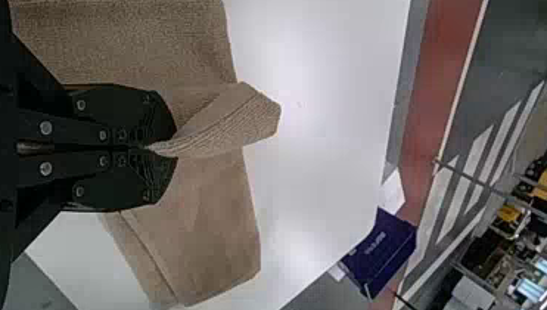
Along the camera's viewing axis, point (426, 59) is 234.7 centimetres out.
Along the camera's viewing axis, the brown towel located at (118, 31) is 26.4 centimetres out.
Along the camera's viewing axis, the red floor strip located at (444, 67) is 254.0 centimetres out.
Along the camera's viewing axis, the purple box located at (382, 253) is 209.6 centimetres out.
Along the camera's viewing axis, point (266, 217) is 52.9 centimetres out.
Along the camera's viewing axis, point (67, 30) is 24.4 centimetres out.
